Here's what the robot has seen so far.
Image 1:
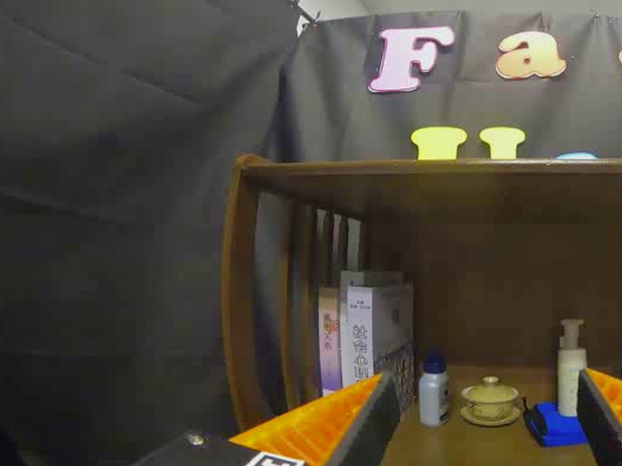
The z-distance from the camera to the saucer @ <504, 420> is 452 mm.
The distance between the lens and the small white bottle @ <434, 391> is 493 mm.
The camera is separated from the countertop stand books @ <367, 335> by 476 mm.
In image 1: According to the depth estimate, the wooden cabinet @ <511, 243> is 578 mm from the camera.
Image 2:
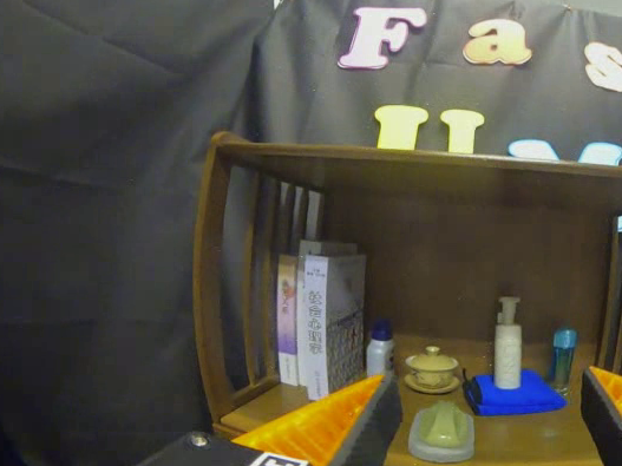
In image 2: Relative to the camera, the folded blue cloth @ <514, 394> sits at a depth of 480 mm.
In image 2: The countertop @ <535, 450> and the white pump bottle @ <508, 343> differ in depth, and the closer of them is the countertop.
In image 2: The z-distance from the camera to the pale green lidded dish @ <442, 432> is 363 mm.
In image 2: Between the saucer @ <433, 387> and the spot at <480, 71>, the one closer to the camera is the saucer @ <433, 387>.
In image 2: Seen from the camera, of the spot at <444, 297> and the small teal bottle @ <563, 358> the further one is the spot at <444, 297>.
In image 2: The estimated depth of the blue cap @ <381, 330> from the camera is 566 mm.
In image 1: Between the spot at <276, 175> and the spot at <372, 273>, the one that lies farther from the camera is the spot at <372, 273>.
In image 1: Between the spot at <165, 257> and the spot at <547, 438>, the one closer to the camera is the spot at <547, 438>.
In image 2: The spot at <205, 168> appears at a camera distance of 439 mm.
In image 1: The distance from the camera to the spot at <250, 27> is 1281 mm.
